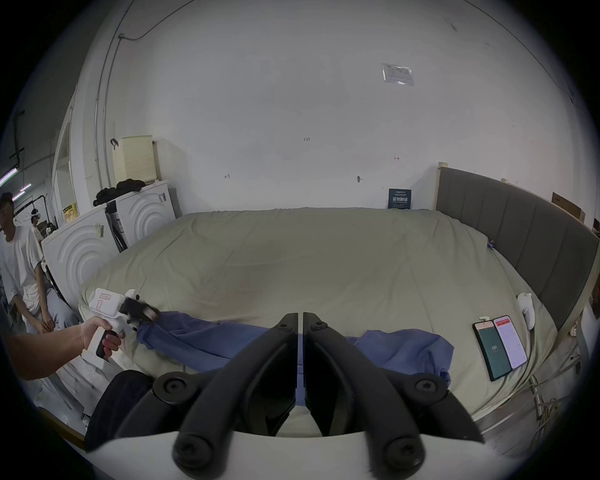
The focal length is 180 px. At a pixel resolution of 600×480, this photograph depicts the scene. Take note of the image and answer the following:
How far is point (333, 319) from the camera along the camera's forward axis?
0.366 m

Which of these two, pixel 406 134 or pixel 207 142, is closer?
pixel 406 134

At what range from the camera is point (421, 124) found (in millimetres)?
856

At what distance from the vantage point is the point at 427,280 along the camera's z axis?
42.8 centimetres

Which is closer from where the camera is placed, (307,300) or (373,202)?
(307,300)

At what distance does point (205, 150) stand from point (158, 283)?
1158 mm

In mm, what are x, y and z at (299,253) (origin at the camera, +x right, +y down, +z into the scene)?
(-1, 48, 631)

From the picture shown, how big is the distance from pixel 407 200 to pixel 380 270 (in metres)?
0.900

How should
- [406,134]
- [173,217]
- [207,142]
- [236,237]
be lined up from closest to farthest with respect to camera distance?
[236,237]
[406,134]
[207,142]
[173,217]

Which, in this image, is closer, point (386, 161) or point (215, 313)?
point (215, 313)

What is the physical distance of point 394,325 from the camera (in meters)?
0.328

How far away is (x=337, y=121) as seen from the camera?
98.1cm

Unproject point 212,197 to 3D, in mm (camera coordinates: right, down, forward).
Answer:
(-751, -361, 1373)

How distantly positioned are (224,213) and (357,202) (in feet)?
3.161

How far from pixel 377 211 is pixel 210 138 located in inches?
53.43

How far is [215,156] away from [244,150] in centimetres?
26.4

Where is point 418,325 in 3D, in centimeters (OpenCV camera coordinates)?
(26.7, 19.2, 31.2)

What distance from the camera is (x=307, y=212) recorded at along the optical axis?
1.075 meters

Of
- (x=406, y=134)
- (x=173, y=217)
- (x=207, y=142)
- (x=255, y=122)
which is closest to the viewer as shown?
(x=406, y=134)

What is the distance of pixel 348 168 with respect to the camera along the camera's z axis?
1110 mm

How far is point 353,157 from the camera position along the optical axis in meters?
1.071

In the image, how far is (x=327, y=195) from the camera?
121.6cm

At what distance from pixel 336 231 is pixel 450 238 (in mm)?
533
